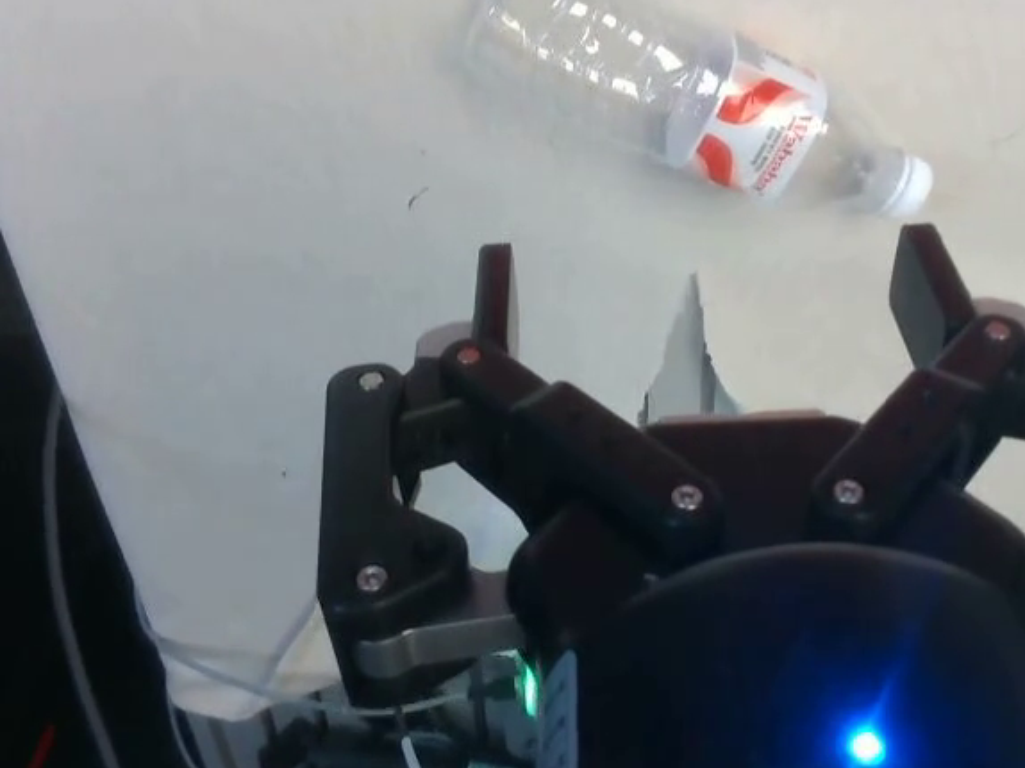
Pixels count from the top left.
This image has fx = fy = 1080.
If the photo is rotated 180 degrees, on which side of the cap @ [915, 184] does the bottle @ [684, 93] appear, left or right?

right

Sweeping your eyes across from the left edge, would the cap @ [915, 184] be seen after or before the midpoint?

after

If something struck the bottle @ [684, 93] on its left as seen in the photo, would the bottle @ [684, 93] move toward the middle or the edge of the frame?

the edge

